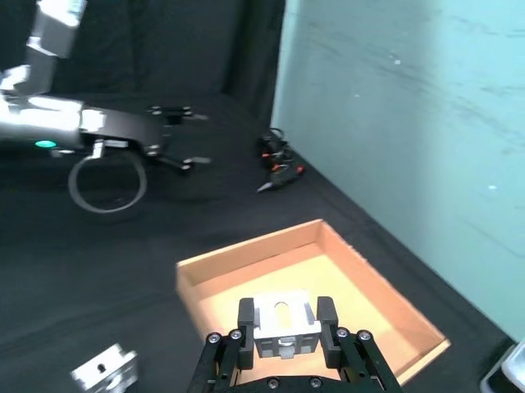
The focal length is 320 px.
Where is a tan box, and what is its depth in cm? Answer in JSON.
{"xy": [307, 257], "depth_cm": 43.0}
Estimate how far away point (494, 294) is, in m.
0.650
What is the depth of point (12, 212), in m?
0.398
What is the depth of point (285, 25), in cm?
101.1
